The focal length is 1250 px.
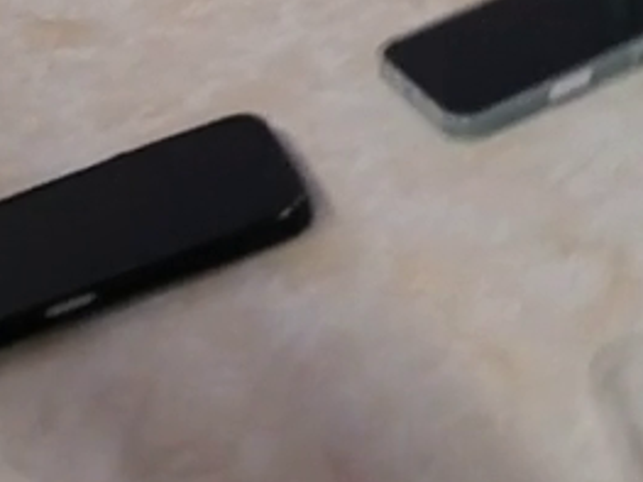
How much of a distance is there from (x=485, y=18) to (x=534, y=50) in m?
0.03

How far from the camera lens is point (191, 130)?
50.6 cm

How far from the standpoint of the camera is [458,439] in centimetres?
38.0

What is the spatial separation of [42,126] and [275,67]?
108 millimetres

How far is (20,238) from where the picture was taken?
47.1cm

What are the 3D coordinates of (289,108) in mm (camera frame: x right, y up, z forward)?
(-13, 56, 528)

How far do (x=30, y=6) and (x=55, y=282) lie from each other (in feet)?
0.81

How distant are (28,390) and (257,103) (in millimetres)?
171

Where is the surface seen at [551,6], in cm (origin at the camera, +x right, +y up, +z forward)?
(10.0, 10.1, 53.3)

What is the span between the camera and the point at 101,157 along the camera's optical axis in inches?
20.69

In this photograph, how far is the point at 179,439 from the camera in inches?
15.75

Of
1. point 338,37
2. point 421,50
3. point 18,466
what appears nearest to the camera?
point 18,466

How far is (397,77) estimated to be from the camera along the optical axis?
516 millimetres

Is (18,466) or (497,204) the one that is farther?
(497,204)

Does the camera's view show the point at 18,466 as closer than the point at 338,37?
Yes

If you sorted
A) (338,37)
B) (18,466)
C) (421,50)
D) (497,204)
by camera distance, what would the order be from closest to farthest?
(18,466) < (497,204) < (421,50) < (338,37)

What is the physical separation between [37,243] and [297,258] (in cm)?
10.0

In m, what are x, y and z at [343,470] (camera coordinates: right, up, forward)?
(0.007, -0.070, 0.380)

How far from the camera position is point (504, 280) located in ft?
1.41

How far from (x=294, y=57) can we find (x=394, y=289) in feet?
0.53

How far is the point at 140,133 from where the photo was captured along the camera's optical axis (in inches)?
21.03

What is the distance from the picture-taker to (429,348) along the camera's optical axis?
41.1cm
